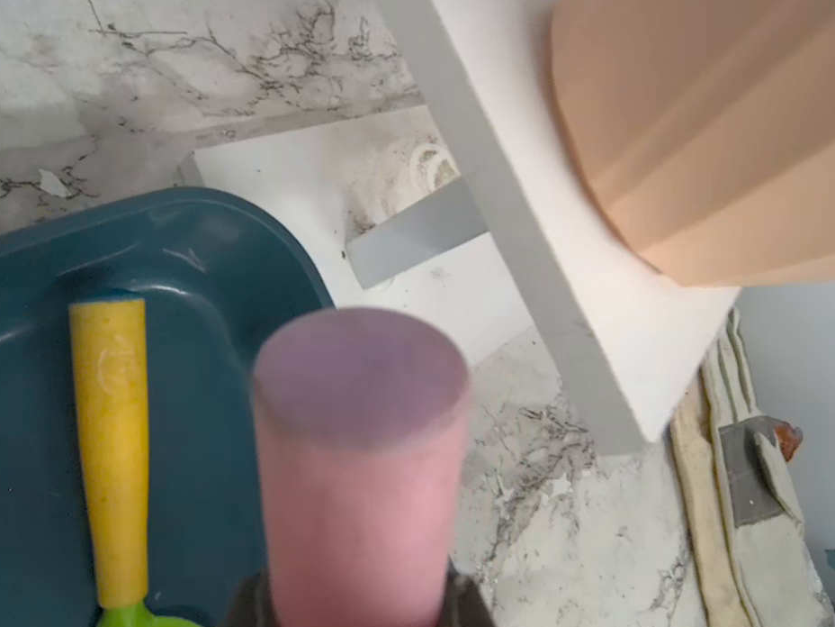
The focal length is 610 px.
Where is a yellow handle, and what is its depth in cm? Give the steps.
Position in the image: (108, 324)
Opposite edges: (80, 455), (148, 452)
Apparent span = √((148 − 80)² + (455 − 452)²) = 68 px
Real span ≈ 2.3 cm
Depth = focal length × real span / apparent span = 610 × 2.3 / 68 = 20.6 cm
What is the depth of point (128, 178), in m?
0.27
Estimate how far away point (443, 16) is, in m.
0.17
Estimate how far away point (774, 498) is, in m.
0.53
